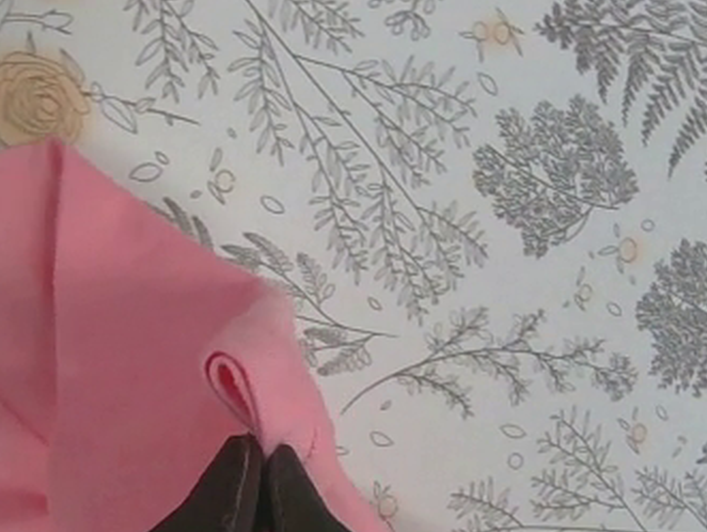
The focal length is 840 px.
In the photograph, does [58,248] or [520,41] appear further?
[520,41]

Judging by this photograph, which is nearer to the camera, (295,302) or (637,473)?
(295,302)

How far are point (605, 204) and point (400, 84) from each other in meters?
0.10

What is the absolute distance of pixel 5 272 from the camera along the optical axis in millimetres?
209

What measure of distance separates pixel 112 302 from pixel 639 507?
0.23 meters

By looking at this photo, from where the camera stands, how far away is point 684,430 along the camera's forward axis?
13.72 inches

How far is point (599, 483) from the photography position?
325 mm

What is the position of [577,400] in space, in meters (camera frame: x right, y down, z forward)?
(0.083, 0.050, 0.318)

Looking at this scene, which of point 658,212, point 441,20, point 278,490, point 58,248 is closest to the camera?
point 278,490

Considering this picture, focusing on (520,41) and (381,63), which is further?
(520,41)

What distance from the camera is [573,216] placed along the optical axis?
31.3 cm

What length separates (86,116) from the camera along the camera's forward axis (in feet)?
0.73

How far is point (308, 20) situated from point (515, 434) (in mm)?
158

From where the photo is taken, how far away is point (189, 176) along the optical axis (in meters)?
0.24

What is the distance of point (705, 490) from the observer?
35.7 cm

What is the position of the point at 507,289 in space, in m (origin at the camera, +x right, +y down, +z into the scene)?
(0.053, 0.009, 0.299)

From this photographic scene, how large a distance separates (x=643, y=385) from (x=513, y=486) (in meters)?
0.07

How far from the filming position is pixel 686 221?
1.127 feet

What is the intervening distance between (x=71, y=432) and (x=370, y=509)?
0.341 ft

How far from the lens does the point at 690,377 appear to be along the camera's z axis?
349mm

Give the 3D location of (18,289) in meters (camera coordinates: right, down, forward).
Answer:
(-0.087, 0.006, 0.211)

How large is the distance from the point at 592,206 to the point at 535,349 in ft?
0.19

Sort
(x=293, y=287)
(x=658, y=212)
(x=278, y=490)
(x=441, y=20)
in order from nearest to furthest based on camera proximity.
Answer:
(x=278, y=490) → (x=293, y=287) → (x=441, y=20) → (x=658, y=212)
